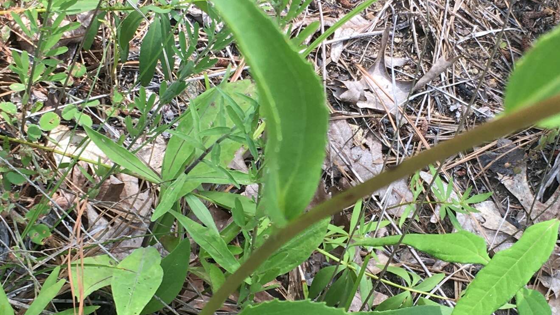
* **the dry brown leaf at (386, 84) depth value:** 60 cm.
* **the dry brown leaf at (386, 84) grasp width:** 6 cm.
